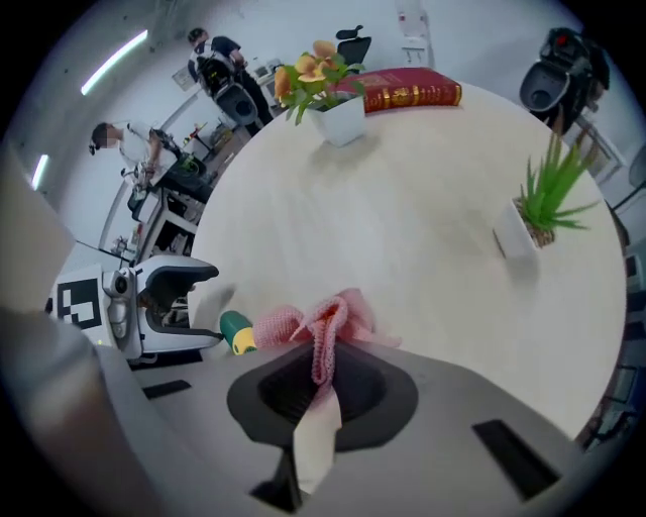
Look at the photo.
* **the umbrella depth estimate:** Not in frame.
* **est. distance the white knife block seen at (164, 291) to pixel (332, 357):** No white knife block in view.
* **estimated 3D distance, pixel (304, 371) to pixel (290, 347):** 1.7 centimetres.
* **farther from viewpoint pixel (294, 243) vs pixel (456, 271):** Pixel (294, 243).
